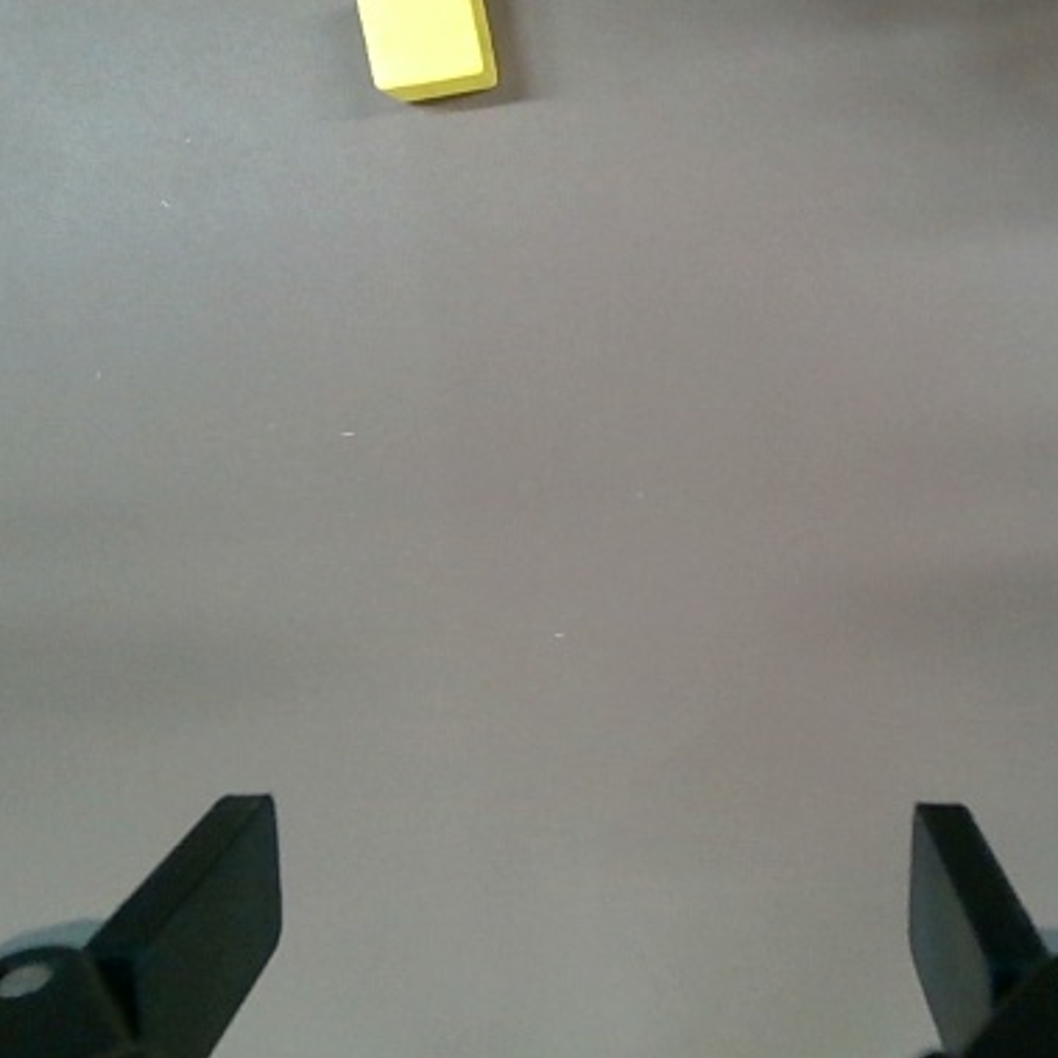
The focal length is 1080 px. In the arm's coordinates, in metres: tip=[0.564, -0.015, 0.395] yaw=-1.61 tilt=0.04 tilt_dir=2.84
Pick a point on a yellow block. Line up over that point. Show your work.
Yellow block: at (425, 20)
Spot straight below the gripper: (657, 430)
Offset right in the picture ~ -0.097 m
Offset up in the picture ~ 0.192 m
Picture right, in the arm's axes = (cos(yaw), sin(yaw)) = (cos(-1.61), sin(-1.61)) = (-0.039, -0.999)
Picture up, in the arm's axes = (-sin(yaw), cos(yaw)) = (0.999, -0.039)
Move = offset right * picture right + offset up * picture up = -0.097 * (-0.039, -0.999) + 0.192 * (0.999, -0.039) = (0.196, 0.089) m
New position = tip + move = (0.564, -0.015) + (0.196, 0.089) = (0.760, 0.074) m
Length of the move = sqrt(0.196**2 + 0.089**2) = 0.215 m
Lined up to begin with (within 0.02 m)? 0.215 >= 0.02, so no
